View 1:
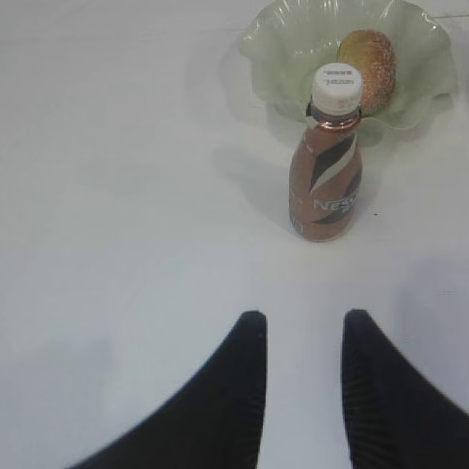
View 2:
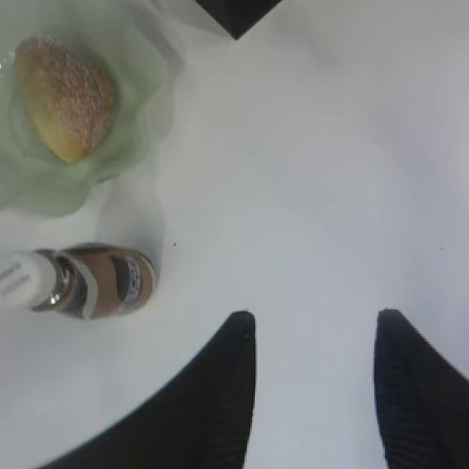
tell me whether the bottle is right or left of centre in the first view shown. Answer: right
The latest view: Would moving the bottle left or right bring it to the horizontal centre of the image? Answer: right
